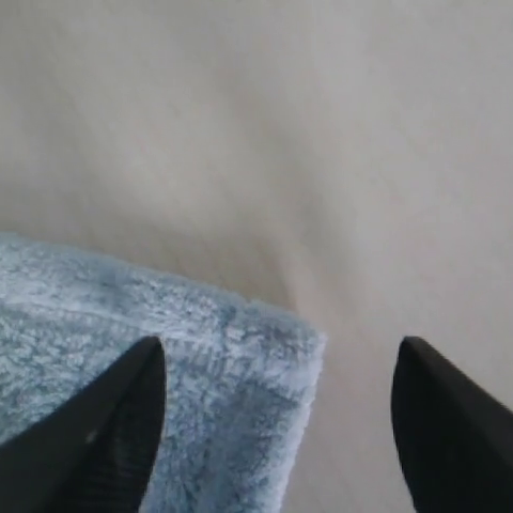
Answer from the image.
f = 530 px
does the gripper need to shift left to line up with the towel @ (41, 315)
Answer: yes
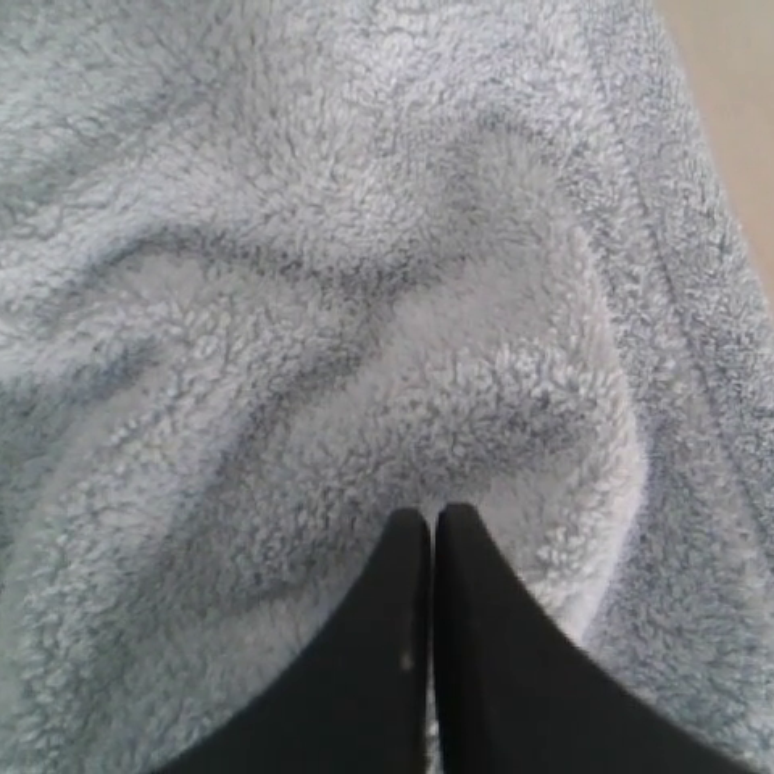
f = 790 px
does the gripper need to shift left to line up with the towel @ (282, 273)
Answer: yes
